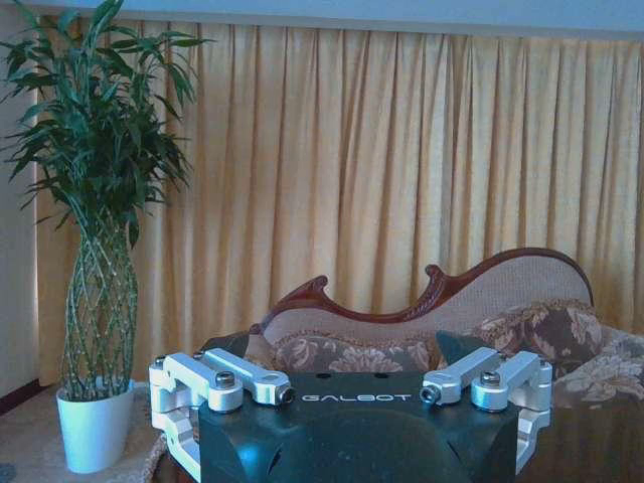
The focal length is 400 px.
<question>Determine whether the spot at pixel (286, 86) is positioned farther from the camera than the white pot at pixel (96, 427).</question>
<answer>yes</answer>
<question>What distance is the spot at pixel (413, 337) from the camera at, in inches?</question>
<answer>71.8 in</answer>
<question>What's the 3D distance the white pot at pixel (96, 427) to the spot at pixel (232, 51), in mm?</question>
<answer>2175 mm</answer>
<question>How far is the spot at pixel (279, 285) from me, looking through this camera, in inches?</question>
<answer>99.6 in</answer>
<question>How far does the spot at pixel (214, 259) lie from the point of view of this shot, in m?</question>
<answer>2.511 m</answer>
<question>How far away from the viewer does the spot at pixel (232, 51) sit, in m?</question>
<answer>2.437 m</answer>
